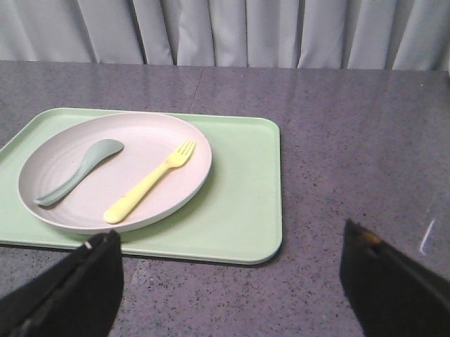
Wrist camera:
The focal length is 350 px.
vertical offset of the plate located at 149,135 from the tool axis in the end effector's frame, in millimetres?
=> The TCP, moving up or down in gripper coordinates to center on the plate located at 149,135, needs to go 72 millimetres down.
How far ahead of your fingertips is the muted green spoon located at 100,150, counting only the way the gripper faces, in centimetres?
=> Looks like 33.9 centimetres.
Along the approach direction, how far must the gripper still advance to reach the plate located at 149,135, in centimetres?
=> About 38.8 centimetres.
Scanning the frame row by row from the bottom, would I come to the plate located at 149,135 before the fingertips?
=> No.
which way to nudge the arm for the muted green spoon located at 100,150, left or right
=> For the muted green spoon located at 100,150, it's left.
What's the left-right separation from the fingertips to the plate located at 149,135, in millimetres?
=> It's 113 millimetres to the left.
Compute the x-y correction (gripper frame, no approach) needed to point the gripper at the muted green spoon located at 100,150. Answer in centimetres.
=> The alignment correction needed for the muted green spoon located at 100,150 in gripper coordinates is 16.8 centimetres to the left and 7.9 centimetres down.
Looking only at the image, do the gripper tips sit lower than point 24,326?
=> No.
